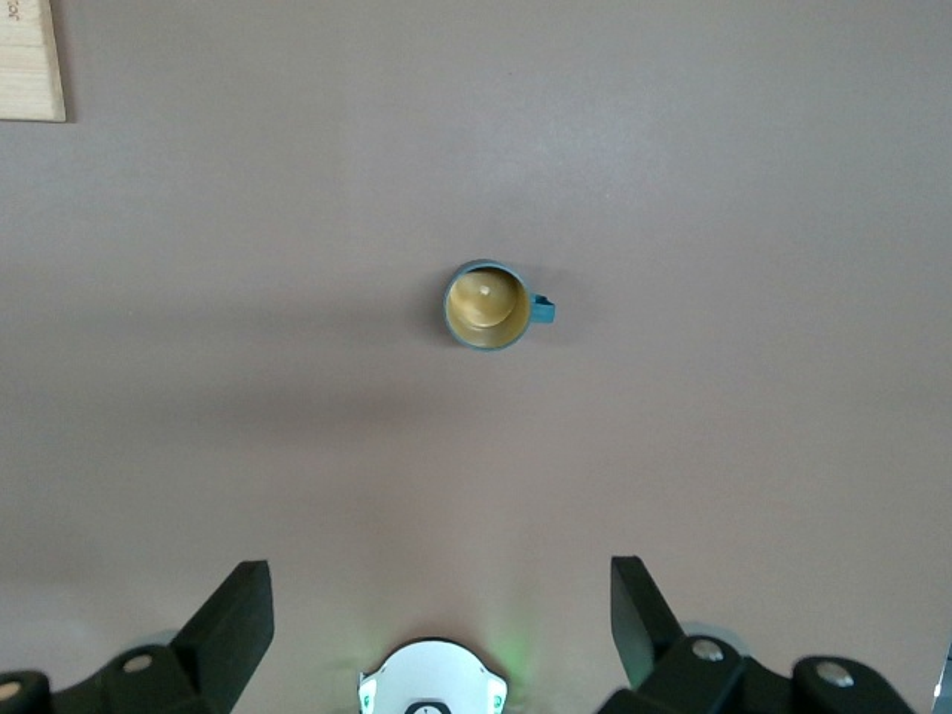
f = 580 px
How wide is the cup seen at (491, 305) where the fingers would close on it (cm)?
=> 9.4
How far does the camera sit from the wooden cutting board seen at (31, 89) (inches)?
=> 21.7
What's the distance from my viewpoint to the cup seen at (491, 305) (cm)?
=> 61.9
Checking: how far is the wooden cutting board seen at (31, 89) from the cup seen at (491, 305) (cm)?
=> 49.4
